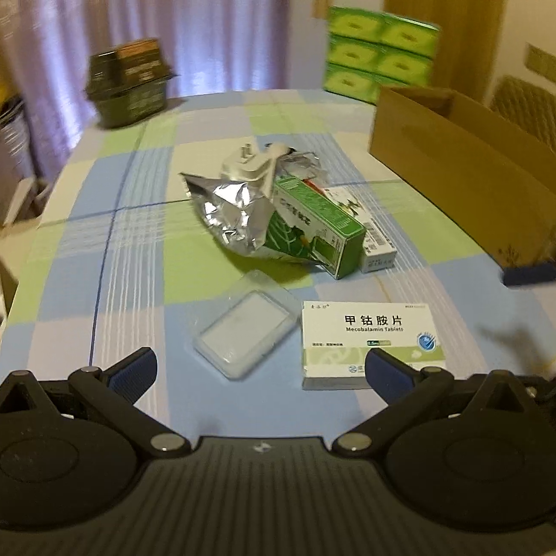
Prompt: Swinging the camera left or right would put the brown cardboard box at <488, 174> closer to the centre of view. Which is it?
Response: right

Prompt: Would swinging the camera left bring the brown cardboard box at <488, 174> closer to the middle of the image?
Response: no

